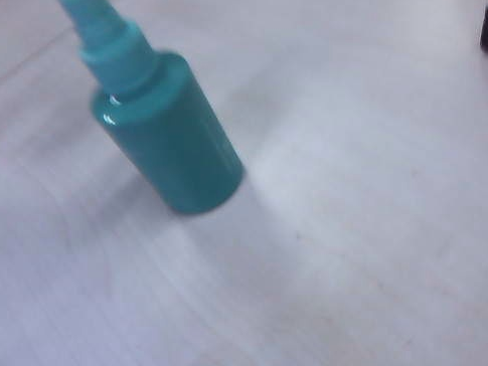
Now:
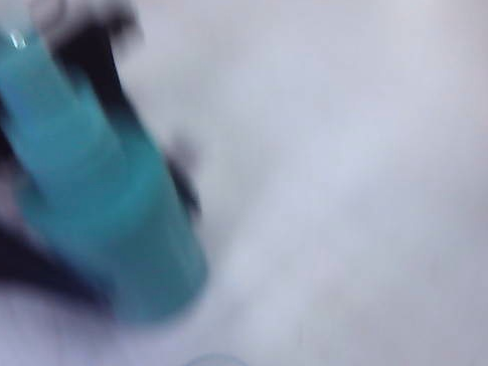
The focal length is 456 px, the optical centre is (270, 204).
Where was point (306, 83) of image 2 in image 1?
[303, 54]
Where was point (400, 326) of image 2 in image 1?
[382, 229]
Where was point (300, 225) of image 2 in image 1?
[298, 164]
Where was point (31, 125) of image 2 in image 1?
moved
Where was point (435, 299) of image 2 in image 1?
[412, 205]
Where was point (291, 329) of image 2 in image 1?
[291, 242]
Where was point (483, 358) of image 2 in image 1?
[453, 245]
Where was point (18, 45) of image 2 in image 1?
moved
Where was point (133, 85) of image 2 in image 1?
hidden
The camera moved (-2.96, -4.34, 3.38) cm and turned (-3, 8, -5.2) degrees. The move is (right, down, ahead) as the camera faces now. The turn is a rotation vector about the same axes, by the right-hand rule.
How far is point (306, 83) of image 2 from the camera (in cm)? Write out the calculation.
In image 1: (303, 54)
Lens distortion: small
With the camera's turn undone = (303, 54) rotated by (3, -8, 5.2) degrees = (254, 28)
Shift in y = 28 - 83 = -55 px
Pixels from centre = 28 - 204 = -176 px
Depth = (focal length * move down - pixels from centre * move ahead) / shift = (456 * (-4.34) - (-176) * 3.38) / (-55) = (-1979.04 - (-594.88)) / (-55) = -1384.16 / (-55) = 25.2 cm
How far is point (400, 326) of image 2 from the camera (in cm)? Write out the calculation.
In image 1: (382, 229)
Lens distortion: small
With the camera's turn undone = (382, 229) rotated by (3, -8, 5.2) degrees = (315, 212)
Shift in y = 212 - 326 = -114 px
Pixels from centre = 212 - 204 = 8 px
Depth = (focal length * move down - pixels from centre * move ahead) / shift = (456 * (-4.34) - 8 * 3.38) / (-114) = (-1979.04 - 27.04) / (-114) = -2006.08 / (-114) = 17.6 cm
